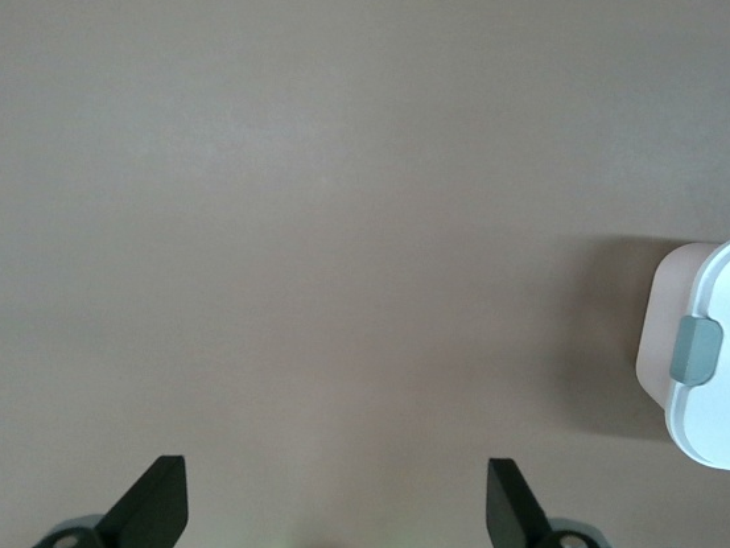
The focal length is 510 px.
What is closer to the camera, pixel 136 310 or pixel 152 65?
pixel 152 65

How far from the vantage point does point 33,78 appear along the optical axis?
633 millimetres

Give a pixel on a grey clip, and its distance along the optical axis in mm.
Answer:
(697,350), 473 mm

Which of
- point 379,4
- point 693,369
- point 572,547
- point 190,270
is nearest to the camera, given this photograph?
point 572,547

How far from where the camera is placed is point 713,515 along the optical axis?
656 millimetres

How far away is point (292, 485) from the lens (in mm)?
684

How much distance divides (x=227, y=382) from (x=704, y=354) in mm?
542

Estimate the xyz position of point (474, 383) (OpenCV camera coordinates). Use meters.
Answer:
(0.141, 0.141, 0.652)

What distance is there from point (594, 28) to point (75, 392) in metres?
0.796

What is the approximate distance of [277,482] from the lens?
0.685m

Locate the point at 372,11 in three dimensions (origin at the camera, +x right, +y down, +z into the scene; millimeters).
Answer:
(9, -304, 601)

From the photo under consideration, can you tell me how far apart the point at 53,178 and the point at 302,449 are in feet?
1.550

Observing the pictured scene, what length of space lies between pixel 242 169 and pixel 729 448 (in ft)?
1.993

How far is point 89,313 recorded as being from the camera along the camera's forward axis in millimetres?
669

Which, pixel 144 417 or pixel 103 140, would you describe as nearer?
pixel 103 140

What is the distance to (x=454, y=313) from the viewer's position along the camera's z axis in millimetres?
642

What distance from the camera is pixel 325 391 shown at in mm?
664

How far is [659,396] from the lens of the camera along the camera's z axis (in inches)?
20.90
